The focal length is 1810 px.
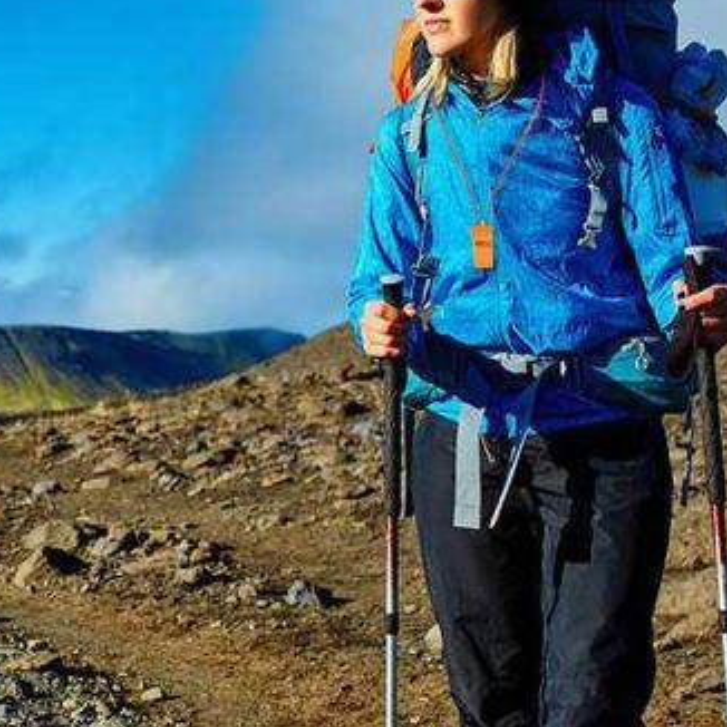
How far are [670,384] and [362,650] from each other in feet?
22.7

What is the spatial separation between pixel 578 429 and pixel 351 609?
8014 mm

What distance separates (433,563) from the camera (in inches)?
220

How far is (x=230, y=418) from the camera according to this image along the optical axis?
73.3 feet

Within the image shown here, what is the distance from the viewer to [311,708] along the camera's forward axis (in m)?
10.5

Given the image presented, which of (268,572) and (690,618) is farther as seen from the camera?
(268,572)

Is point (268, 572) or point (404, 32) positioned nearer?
point (404, 32)

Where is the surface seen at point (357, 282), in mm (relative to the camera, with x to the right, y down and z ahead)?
(-17, -250, 5556)

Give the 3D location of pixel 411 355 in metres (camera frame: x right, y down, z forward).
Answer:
(0.14, -0.02, 5.39)

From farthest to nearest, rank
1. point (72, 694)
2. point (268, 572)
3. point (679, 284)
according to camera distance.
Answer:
point (268, 572) > point (72, 694) > point (679, 284)

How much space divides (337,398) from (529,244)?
17.5m

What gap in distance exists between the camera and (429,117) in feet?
17.8

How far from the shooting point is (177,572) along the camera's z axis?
14.4m

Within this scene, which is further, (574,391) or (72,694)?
(72,694)

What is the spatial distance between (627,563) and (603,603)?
136 mm

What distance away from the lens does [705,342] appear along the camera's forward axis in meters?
5.14

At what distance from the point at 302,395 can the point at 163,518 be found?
633cm

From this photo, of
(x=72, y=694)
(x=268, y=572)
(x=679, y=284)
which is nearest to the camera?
(x=679, y=284)

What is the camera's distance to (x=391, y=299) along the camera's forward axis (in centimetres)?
531

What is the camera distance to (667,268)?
204 inches

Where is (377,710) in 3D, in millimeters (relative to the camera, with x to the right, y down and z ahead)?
(83, 1982, 10310)

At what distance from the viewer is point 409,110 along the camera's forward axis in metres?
5.50

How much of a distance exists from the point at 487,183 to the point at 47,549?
10.7 m
